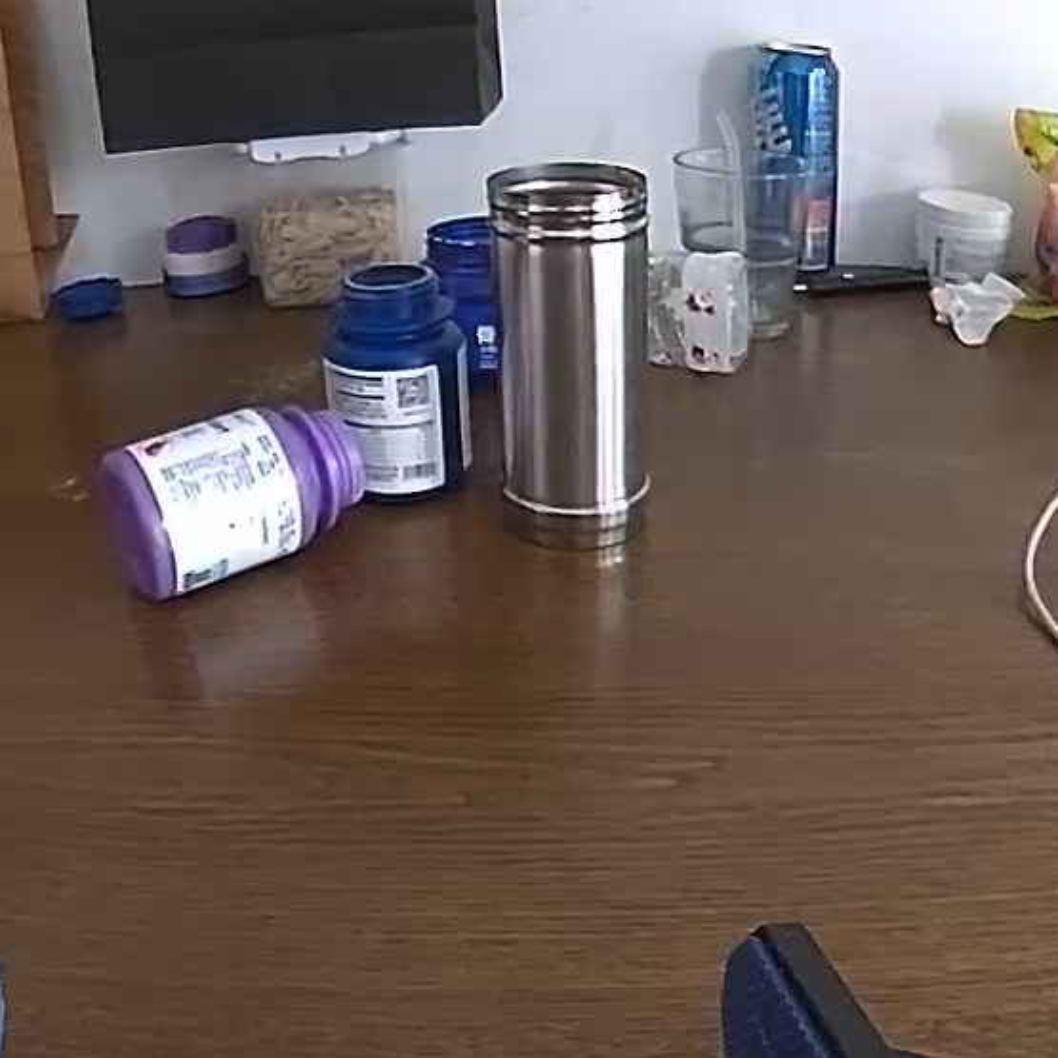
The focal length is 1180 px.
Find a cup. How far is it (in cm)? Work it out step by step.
Position in the image: (574, 359)
Edge pixels: (567, 162), (567, 542)
Apparent size = 542 − 162 = 380 px
True size ≈ 15.3 cm
Depth = focal length × true size / apparent size = 1180 × 15.3 / 380 = 47.5 cm
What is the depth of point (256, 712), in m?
0.407
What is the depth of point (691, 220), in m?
0.685
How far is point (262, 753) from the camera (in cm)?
38.6
